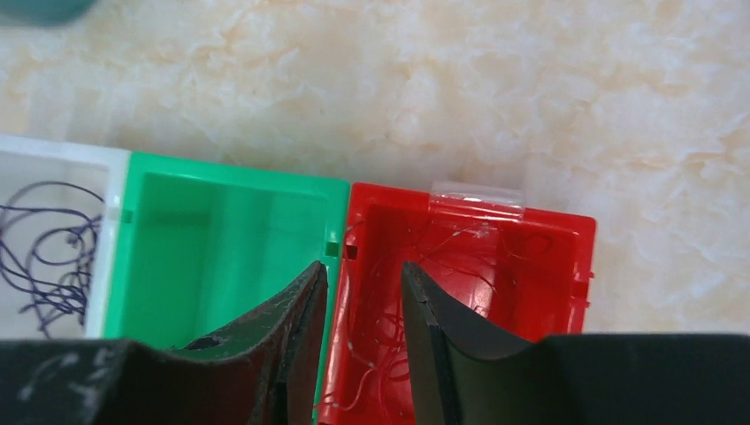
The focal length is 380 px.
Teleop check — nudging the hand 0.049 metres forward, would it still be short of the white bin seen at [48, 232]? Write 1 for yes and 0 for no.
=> 1
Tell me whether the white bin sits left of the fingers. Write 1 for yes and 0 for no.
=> 1
